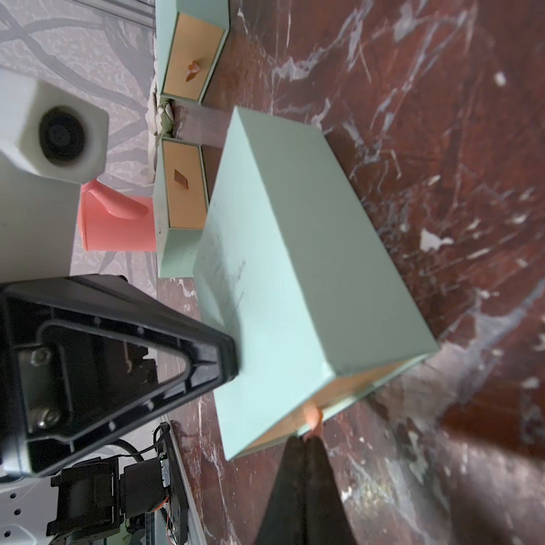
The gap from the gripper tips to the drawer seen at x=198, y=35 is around 254 millimetres.
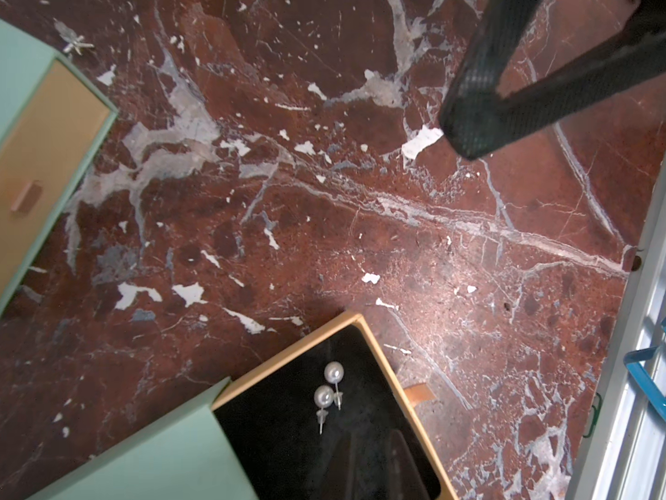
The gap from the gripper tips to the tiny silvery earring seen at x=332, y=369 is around 35 millimetres.
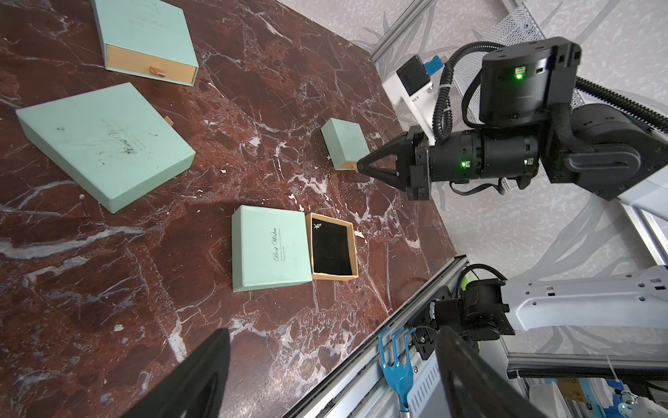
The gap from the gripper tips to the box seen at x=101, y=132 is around 272 millimetres.
